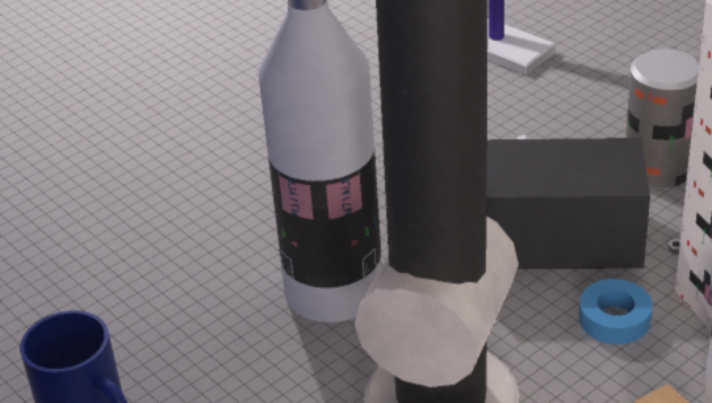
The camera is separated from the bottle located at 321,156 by 1.13 m.
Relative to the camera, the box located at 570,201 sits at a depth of 1.22 m.
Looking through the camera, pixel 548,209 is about 1.23 m away.
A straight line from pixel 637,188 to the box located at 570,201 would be 0.06 m long.
